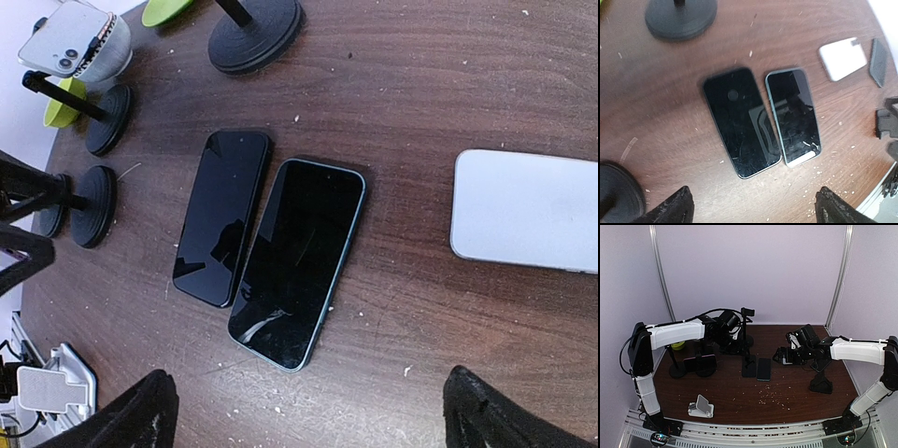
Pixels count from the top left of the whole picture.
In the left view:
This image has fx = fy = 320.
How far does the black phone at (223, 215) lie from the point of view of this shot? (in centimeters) 25.4 centimeters, roughly.
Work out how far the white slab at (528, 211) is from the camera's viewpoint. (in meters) The white slab at (528, 211) sits about 0.160 meters away.
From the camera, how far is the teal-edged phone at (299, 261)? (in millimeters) Estimated at 218 millimeters.
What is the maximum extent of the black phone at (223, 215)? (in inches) Roughly 5.8 inches.
